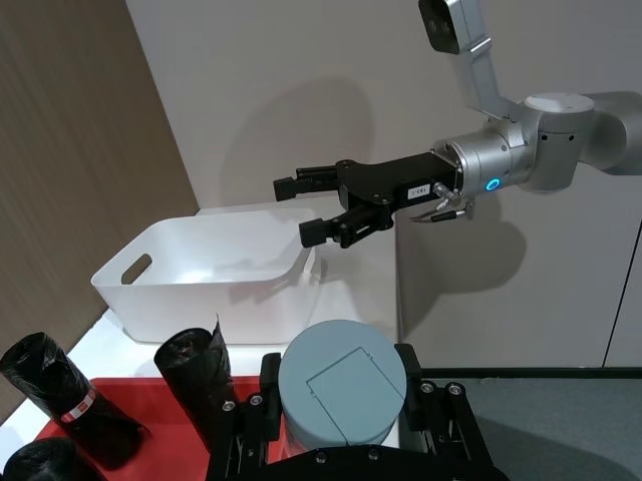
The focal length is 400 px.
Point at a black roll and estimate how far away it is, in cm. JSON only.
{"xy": [34, 365], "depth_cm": 34.0}
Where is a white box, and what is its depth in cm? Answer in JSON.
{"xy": [239, 266], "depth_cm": 71.5}
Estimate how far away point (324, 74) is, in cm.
80.7
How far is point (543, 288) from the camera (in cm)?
102.6
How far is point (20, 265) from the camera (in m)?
0.540
